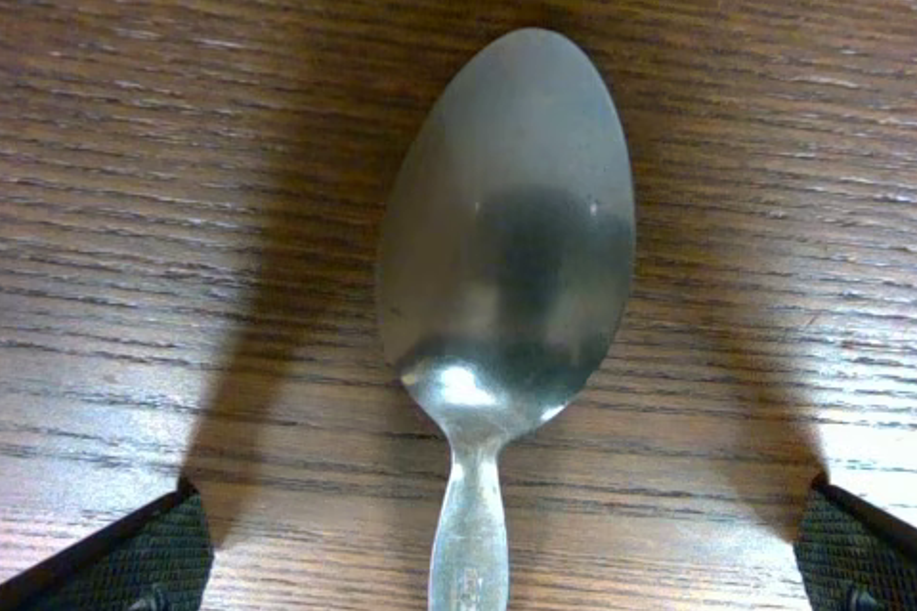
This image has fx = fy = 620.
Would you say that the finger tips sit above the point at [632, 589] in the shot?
Yes
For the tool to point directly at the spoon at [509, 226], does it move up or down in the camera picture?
Up
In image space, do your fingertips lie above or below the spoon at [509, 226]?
Below
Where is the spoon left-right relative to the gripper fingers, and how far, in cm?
Right by 0.1 centimeters
